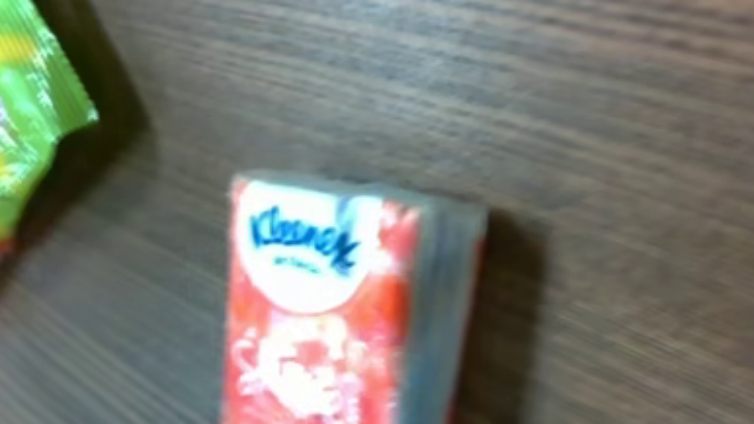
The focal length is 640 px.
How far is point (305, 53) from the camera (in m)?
0.156
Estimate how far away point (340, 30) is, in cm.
15.0
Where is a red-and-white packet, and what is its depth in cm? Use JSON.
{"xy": [354, 253], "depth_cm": 11.1}
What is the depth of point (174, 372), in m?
0.203
